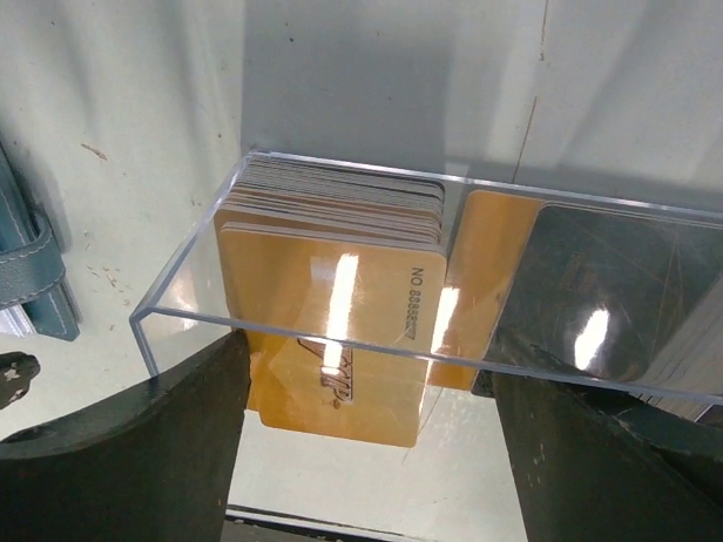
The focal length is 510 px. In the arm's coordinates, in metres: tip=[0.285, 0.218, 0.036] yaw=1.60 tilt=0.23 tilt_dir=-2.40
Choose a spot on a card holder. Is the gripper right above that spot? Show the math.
Card holder: pixel (17, 276)
Spot straight below the gripper: (369, 341)
Offset right in the picture ≈ -0.111 m
Offset up in the picture ≈ 0.011 m
Picture right, in the arm's axes = (cos(yaw), sin(yaw)) = (cos(1.60), sin(1.60)) = (-0.029, 1.000)
Picture up, in the arm's axes = (-sin(yaw), cos(yaw)) = (-1.000, -0.029)
Move = offset right × picture right + offset up × picture up = -0.111 × (-0.029, 1.000) + 0.011 × (-1.000, -0.029) = (-0.008, -0.111) m
Goal = tip + move = (0.285, 0.218) + (-0.008, -0.111) = (0.277, 0.107) m
Length of the move = √((-0.008)² + (-0.111)²) = 0.111 m
Lined up (within 0.02 m)? 0.111 ≥ 0.02, so no
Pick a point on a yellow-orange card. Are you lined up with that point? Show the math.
Yellow-orange card: pixel (500, 214)
Spot straight below the gripper: (369, 341)
Offset right in the picture ≈ 0.034 m
Offset up in the picture ≈ 0.034 m
Picture right, in the arm's axes = (cos(yaw), sin(yaw)) = (cos(1.60), sin(1.60)) = (-0.029, 1.000)
Picture up, in the arm's axes = (-sin(yaw), cos(yaw)) = (-1.000, -0.029)
Move = offset right × picture right + offset up × picture up = 0.034 × (-0.029, 1.000) + 0.034 × (-1.000, -0.029) = (-0.035, 0.033) m
Goal = tip + move = (0.285, 0.218) + (-0.035, 0.033) = (0.250, 0.251) m
Length of the move = √((-0.035)² + 0.033²) = 0.048 m
Lined up (within 0.02 m)? 0.048 ≥ 0.02, so no
